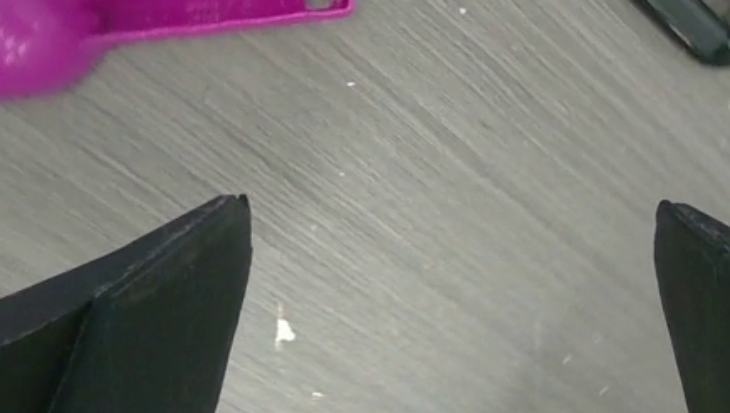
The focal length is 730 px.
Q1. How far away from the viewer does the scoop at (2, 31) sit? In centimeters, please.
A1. 29.4 cm.

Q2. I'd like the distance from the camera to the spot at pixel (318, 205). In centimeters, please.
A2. 37.3 cm.

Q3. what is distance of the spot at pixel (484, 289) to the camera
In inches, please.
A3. 15.9 in.

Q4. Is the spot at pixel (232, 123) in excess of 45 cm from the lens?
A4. No.

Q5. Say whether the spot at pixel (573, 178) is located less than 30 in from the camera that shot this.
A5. Yes.

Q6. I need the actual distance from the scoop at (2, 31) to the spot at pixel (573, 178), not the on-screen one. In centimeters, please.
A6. 29.0 cm.

